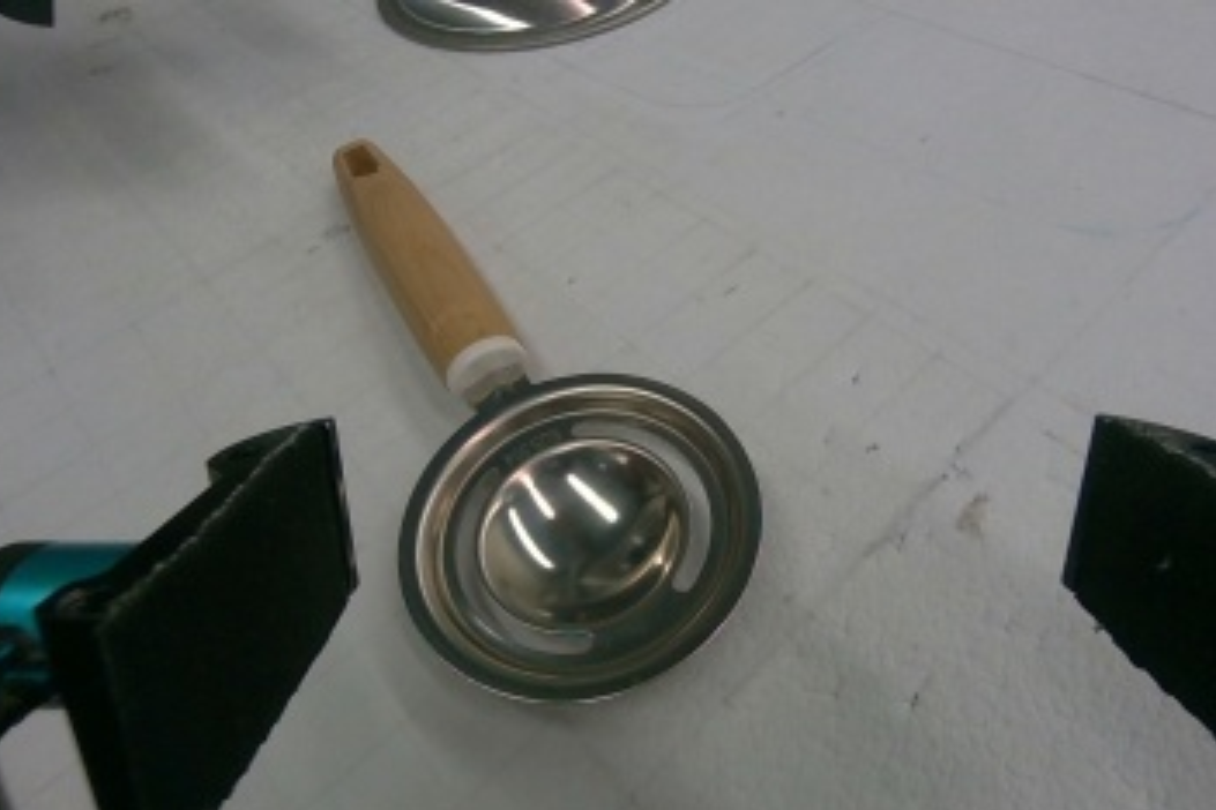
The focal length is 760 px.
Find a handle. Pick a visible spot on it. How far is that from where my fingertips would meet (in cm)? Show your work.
Where the fingertips would meet: pixel (685, 458), depth ≈ 11.2 cm
Handle: pixel (445, 302), depth ≈ 18.2 cm
Forward = object depth - fingertip depth = 18.2 - 11.2 = 7.0 cm
Right of the fingertips ≈ -5.2 cm
Down from the fingertips ≈ -3.4 cm
Distance = √(forward² + right² + down²) = √(7.0² + (-5.2)² + (-3.4)²) = 9.4 cm
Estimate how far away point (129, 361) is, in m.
0.21
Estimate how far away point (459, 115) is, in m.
0.27
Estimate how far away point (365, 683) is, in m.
0.15
